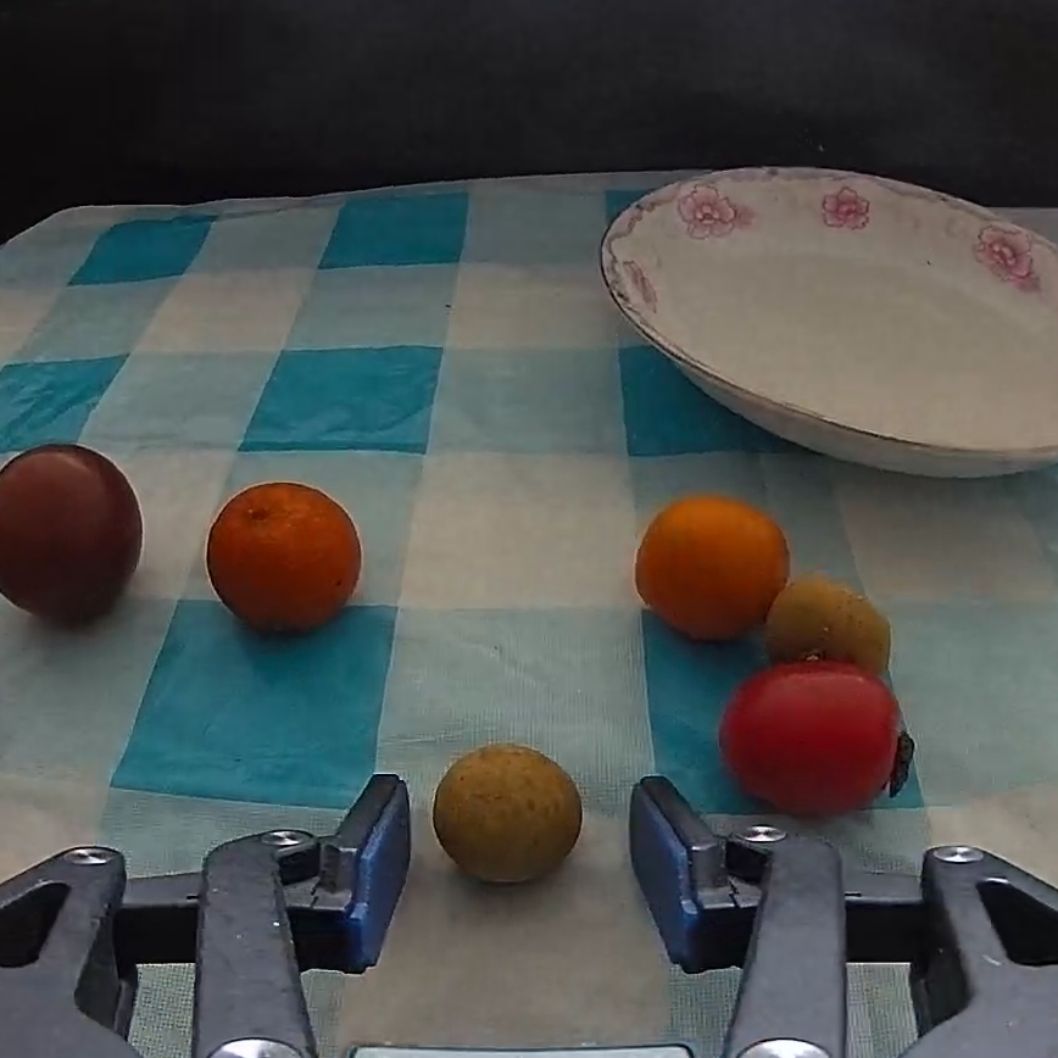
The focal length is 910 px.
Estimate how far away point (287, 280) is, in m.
0.321
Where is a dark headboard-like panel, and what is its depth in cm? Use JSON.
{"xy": [524, 35], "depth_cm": 32.7}
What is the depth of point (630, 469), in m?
0.244
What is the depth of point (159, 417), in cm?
26.3
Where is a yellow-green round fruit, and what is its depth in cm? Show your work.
Location: (507, 811)
Edges: (430, 814), (583, 814)
Size in pixels = 583 - 430 = 153 px
Physical size ~ 2.7 cm
Depth = focal length * physical size / size in pixels = 910 * 2.7 / 153 = 16.1 cm
